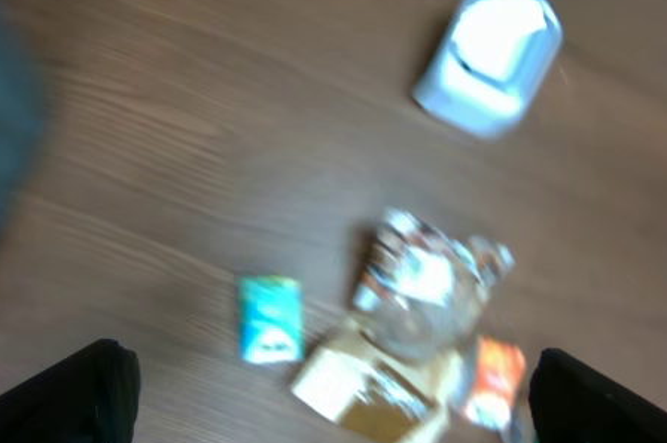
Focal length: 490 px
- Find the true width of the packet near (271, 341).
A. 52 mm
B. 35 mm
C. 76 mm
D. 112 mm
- A.
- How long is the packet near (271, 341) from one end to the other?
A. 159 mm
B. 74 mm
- B.
